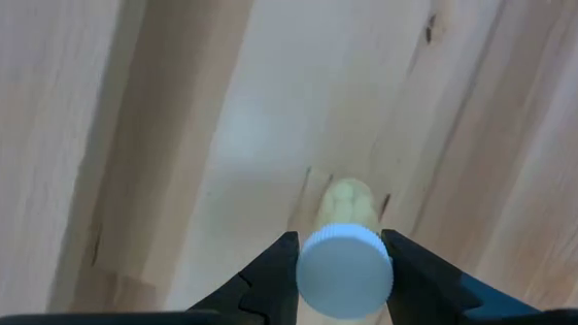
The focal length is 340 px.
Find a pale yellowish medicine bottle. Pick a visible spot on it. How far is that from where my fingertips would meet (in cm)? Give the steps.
Where the fingertips would meet: pixel (338, 247), depth ≈ 11.0 cm
Pale yellowish medicine bottle: pixel (344, 207), depth ≈ 14.5 cm
Ahead = object depth - fingertip depth = 14.5 - 11.0 = 3.5 cm
Right of the fingertips ≈ 0.6 cm
Down from the fingertips ≈ -1.1 cm
Distance = sqrt(ahead^2 + right^2 + down^2) = sqrt(3.5^2 + 0.6^2 + (-1.1)^2) = 3.7 cm
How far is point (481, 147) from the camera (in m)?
0.141
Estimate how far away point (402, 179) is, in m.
0.145
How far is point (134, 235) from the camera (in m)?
0.156
